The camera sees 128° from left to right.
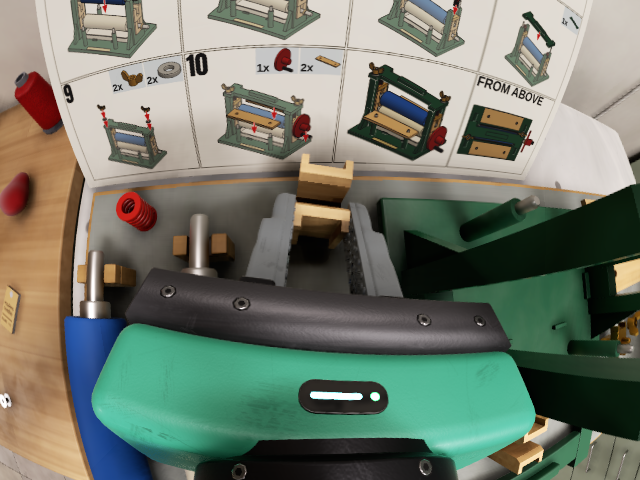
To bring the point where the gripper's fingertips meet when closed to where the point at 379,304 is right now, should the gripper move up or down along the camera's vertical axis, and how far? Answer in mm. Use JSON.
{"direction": "down", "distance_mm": 34}

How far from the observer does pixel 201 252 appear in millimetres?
153

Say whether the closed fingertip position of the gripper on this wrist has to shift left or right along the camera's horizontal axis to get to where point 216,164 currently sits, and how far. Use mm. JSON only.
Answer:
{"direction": "left", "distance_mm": 77}

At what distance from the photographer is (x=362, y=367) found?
0.197 ft

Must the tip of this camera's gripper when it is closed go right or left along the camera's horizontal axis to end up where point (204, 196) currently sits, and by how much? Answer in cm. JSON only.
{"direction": "left", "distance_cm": 8.3}

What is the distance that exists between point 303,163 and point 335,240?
4.8cm

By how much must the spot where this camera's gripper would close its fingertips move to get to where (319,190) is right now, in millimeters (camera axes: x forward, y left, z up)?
(4, 0, 14)

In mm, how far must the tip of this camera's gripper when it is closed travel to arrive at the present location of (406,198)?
73

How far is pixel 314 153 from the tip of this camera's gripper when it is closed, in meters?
0.06

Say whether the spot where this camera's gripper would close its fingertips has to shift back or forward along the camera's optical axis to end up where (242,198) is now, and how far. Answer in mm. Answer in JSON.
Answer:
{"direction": "forward", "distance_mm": 34}

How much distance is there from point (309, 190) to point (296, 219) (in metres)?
0.03

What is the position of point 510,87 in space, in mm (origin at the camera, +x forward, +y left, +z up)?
(172, -152, 122)

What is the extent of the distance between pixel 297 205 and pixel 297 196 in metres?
0.03

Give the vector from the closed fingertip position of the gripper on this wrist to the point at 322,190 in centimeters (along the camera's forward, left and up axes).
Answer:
(0.3, -0.2, 1.4)

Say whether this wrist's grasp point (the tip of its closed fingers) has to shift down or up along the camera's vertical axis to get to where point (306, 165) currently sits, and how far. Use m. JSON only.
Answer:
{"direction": "up", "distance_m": 0.025}

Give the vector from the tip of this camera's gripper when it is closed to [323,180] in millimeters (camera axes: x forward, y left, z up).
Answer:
(-8, -2, 17)

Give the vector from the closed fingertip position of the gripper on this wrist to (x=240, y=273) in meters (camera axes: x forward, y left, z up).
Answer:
(0.022, 0.053, -0.038)

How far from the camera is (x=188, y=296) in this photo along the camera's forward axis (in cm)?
6.9

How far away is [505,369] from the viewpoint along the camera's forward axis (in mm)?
62

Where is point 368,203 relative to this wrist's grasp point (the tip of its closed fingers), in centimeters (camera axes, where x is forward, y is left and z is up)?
(4.5, -3.6, 1.2)
